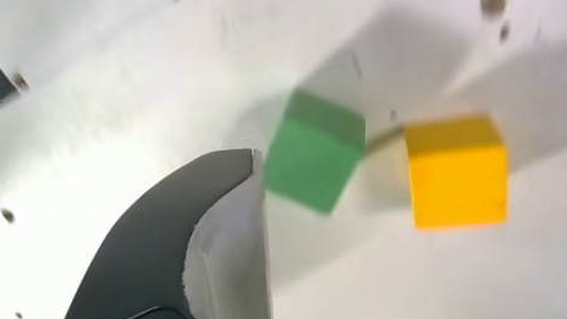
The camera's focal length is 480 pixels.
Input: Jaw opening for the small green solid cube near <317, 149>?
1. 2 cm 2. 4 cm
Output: 2. 4 cm
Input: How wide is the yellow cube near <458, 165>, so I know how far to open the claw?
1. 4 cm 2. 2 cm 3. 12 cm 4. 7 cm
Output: 1. 4 cm
